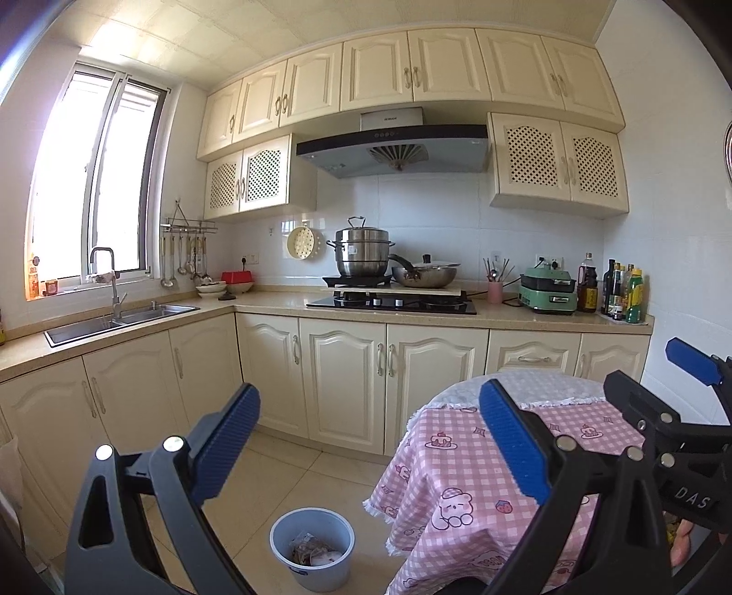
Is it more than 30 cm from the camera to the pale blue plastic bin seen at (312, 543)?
yes
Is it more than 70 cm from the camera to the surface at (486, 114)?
yes
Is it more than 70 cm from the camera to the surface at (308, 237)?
yes
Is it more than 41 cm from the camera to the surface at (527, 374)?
yes
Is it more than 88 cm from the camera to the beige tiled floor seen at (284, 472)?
yes
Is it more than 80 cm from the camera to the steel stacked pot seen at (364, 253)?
yes
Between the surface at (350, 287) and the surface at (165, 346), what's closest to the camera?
the surface at (165, 346)
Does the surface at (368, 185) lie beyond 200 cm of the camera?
no
